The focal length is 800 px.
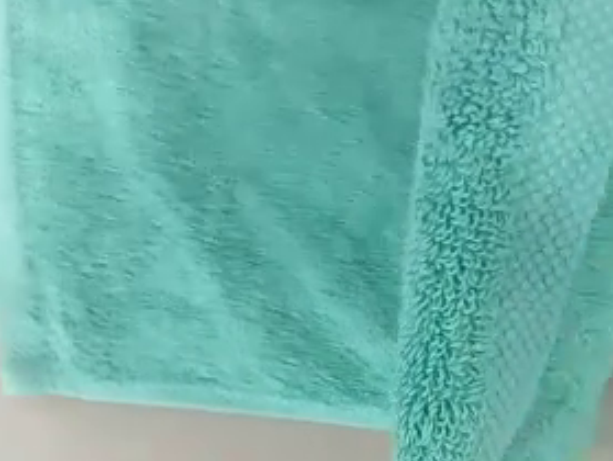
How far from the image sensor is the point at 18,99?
264 millimetres

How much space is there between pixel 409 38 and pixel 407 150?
3.2 cm

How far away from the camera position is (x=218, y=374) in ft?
0.845

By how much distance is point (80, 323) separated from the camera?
27.2cm

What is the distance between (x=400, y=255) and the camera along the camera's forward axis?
0.228 meters

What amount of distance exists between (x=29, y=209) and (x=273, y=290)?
0.311 ft

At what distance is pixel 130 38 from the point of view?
0.246 metres

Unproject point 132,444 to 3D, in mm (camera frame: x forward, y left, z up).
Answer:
(277, 64, -75)

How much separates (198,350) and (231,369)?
0.042 ft

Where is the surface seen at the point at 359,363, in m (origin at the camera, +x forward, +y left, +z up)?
(0.240, -0.016, -0.040)

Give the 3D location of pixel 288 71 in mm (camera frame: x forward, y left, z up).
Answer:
(230, 6, 46)

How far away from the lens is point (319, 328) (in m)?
0.242

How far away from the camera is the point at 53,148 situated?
0.861 ft

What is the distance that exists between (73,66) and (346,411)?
5.64 inches

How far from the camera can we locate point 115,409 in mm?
276

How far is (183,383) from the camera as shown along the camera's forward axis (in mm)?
262

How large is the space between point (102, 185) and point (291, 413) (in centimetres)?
9.7
